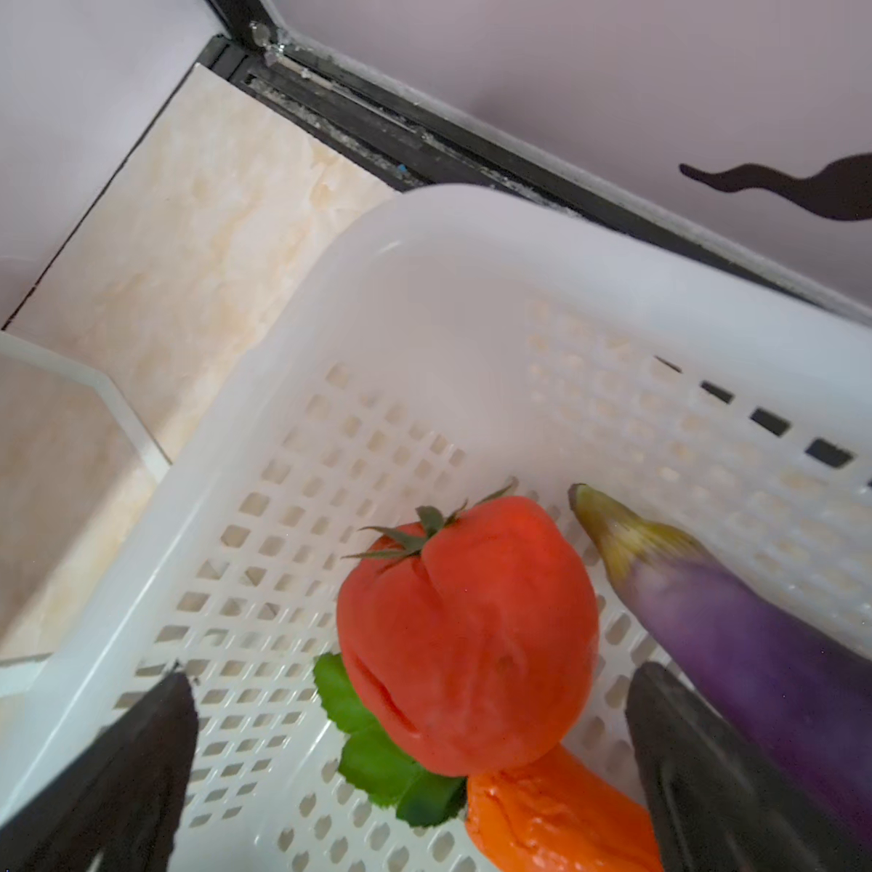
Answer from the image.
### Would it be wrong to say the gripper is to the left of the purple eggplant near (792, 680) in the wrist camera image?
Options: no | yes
no

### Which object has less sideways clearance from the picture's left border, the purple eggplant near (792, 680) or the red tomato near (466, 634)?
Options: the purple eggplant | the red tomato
the red tomato

